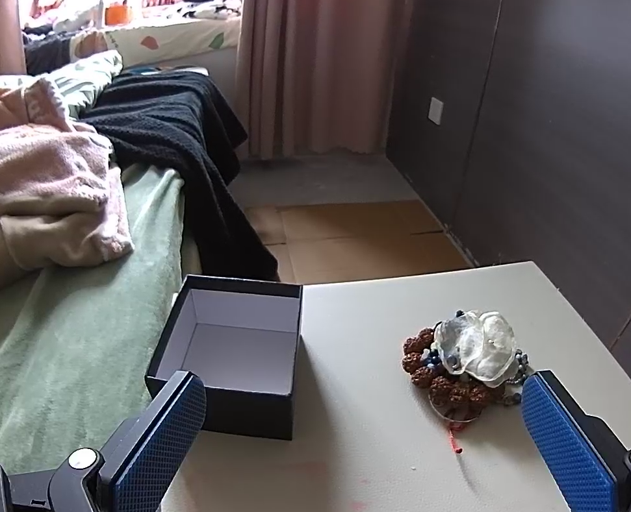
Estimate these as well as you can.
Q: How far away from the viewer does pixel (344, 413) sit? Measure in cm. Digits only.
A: 29.8
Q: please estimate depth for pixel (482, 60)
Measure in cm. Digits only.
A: 102.1
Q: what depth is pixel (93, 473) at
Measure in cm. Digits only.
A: 6.3
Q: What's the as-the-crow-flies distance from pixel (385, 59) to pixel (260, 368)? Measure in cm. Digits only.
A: 151.3
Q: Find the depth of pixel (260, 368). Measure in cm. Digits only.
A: 32.6
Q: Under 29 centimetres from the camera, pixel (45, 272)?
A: no
